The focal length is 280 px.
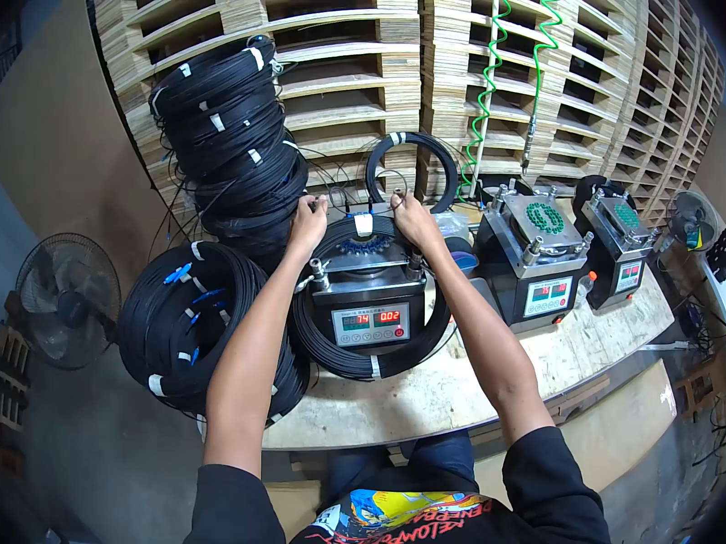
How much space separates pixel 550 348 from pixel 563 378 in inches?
3.80

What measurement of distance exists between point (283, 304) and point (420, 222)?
24.8 cm

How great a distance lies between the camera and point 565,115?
0.783 meters

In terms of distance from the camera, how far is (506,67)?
83.0 centimetres

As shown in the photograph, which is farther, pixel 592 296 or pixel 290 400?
pixel 592 296

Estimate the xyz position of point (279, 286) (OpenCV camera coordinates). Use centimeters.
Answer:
(-11.4, 1.9, 37.0)

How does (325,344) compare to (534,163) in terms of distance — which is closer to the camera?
(325,344)

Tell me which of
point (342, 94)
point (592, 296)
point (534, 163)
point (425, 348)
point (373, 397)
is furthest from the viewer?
point (534, 163)

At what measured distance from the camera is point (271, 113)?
580 millimetres

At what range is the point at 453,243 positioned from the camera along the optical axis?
28.98 inches

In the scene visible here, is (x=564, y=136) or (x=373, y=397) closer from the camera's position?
(x=373, y=397)

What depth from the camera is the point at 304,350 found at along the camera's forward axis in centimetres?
53.9

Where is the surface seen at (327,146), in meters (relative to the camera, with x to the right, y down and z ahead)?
(-0.123, -0.439, 0.903)

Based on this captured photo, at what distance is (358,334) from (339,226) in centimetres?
22.3

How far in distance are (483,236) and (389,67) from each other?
1.933ft

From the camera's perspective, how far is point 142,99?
0.580 m

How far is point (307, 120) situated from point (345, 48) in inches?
10.73

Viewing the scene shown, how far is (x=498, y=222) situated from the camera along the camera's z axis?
0.616 meters

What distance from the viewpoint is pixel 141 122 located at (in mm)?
640

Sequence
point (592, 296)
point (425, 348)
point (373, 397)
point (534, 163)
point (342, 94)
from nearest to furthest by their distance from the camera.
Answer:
1. point (425, 348)
2. point (373, 397)
3. point (592, 296)
4. point (342, 94)
5. point (534, 163)

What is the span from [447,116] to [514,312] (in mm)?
669

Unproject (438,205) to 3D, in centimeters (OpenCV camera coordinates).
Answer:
(25.6, -22.4, 89.7)

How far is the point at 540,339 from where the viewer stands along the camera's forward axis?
646 mm
